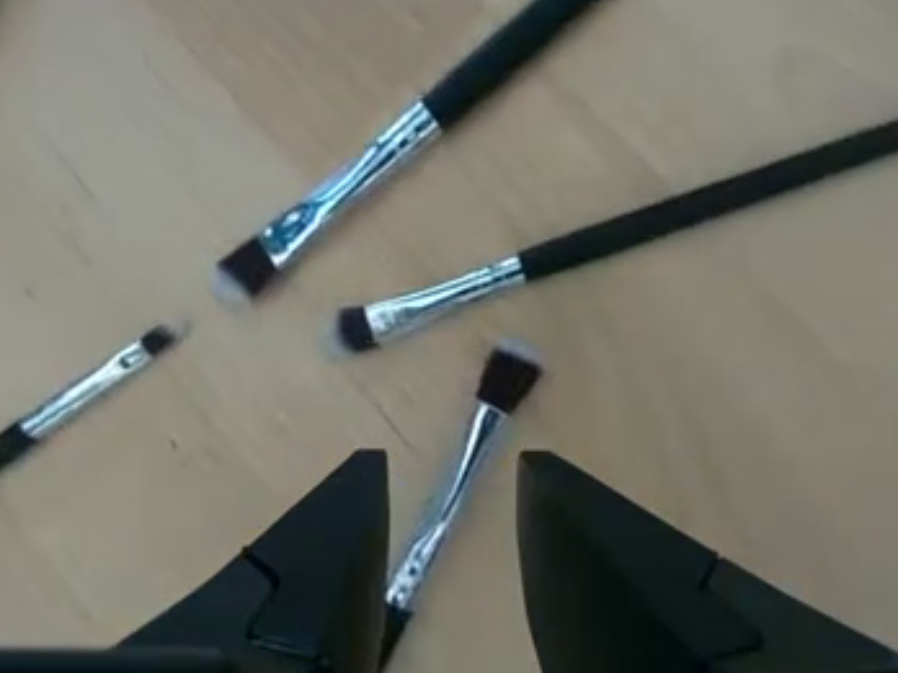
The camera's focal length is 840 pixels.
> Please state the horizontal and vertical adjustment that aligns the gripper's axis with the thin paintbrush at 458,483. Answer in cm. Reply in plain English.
The in-plane displacement from the gripper axis to the thin paintbrush at 458,483 amounts to 0.6 cm right and 2.4 cm down.
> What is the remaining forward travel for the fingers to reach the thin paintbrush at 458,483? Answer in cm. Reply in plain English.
The forward distance from the fingertips along the tool axis to the thin paintbrush at 458,483 is 4.3 cm.
